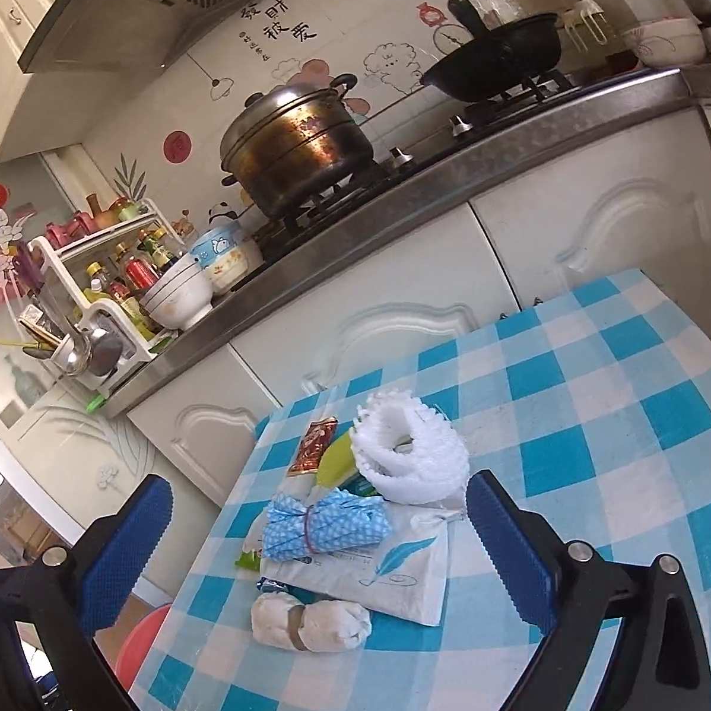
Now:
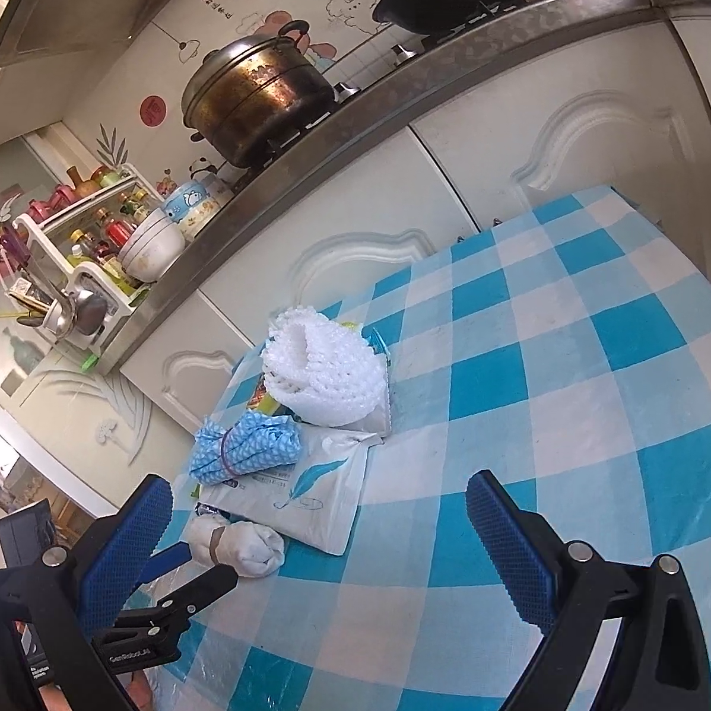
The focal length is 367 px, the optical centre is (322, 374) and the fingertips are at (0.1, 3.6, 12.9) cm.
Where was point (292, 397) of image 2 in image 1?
[393, 481]
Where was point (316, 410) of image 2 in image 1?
[410, 492]
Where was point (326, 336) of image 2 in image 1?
[422, 421]
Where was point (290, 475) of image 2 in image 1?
[374, 552]
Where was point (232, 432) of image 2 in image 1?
[317, 511]
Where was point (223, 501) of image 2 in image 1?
[297, 578]
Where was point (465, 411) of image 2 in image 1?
[541, 488]
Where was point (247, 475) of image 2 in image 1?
[328, 552]
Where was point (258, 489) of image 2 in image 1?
[338, 566]
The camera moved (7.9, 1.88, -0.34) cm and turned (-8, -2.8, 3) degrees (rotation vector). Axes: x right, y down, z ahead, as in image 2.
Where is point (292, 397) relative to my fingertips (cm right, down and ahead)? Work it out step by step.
Same point in image 1: (393, 481)
Lens distortion: small
Without the rotation = (393, 481) rotated by (8, 2.8, -3) degrees = (414, 424)
Shift in x = 414 - 292 = 122 px
Pixels from centre = 414 - 322 = 92 px
Depth = (focal length * move right - pixels from centre * move ahead) / shift = (367 * 7.9 - 92 * (-0.34)) / 122 = (2899.3 - (-31.28)) / 122 = 2930.58 / 122 = 24.0 cm
Right of the camera = (x - centre x) * depth / focal length = (292 - 322) * 24.0 / 367 = -2.0 cm
Down from the camera = (y - centre y) * depth / focal length = (397 - 374) * 24.0 / 367 = 1.5 cm
Offset = (right, down, depth) - fingertips = (-2.0, 1.5, 24.0) - (0.1, 3.6, 12.9) = (-2.1, -2.1, 11.1) cm
Would the fingertips close on that exact spot? no
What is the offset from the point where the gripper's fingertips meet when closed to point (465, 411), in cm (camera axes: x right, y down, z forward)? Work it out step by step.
Same point in image 1: (541, 488)
Lens distortion: too large to triangulate
Depth ≈ 22.6 cm
Right of the camera ≈ 9.3 cm
Down from the camera ≈ 2.4 cm
Offset = (right, down, depth) - fingertips = (9.3, 2.4, 22.6) - (0.1, 3.6, 12.9) = (9.2, -1.2, 9.7) cm
Would the fingertips close on that exact spot? no
